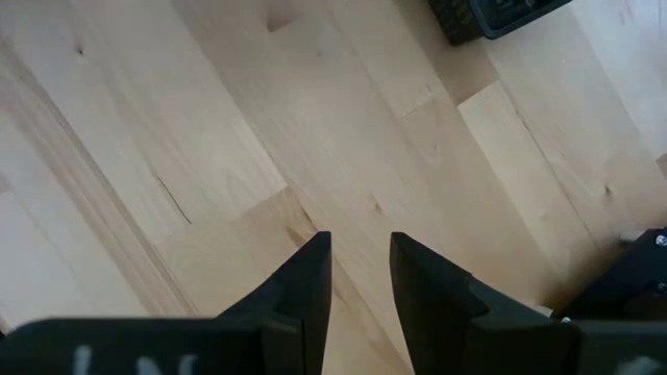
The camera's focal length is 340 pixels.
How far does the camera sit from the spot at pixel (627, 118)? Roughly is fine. Maybe 29 cm.
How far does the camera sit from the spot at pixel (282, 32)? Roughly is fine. Maybe 24 cm.
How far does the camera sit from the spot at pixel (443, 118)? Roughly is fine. Maybe 26 cm.
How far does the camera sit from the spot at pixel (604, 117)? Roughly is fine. Maybe 28 cm.
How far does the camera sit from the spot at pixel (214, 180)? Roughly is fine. Maybe 22 cm.
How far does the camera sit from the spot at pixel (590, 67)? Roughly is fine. Maybe 29 cm.
